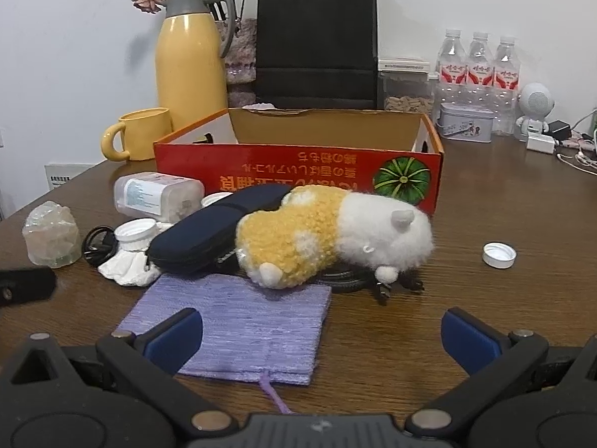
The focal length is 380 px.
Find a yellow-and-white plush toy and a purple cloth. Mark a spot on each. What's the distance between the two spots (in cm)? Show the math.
Yellow-and-white plush toy: pixel (323, 224), depth ≈ 25.4 cm
Purple cloth: pixel (258, 331), depth ≈ 21.5 cm
Difference across the image ≈ 7.4 cm
Depth difference = 25.4 − 21.5 = 3.9 cm
Distance = √(difference across the image² + depth difference²) = √(7.4² + 3.9²) = 8.4 cm
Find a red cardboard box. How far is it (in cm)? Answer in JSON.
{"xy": [378, 151], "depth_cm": 36.0}
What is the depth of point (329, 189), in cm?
28.0
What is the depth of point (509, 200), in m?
0.428
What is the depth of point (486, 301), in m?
0.259
